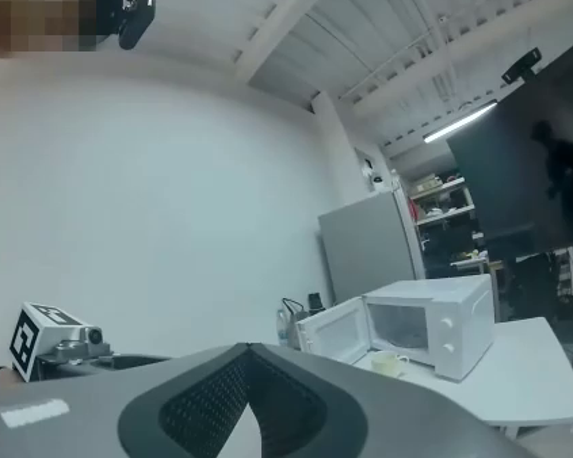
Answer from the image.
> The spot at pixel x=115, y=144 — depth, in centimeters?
Its depth is about 80 cm.
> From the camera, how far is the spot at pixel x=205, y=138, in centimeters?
Somewhere near 116 cm.
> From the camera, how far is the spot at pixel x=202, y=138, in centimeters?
Somewhere near 114 cm.
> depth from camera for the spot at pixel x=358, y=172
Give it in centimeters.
Looks like 182 cm.
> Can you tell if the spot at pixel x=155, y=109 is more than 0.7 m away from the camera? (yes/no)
yes
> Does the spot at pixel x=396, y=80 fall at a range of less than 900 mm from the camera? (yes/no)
no
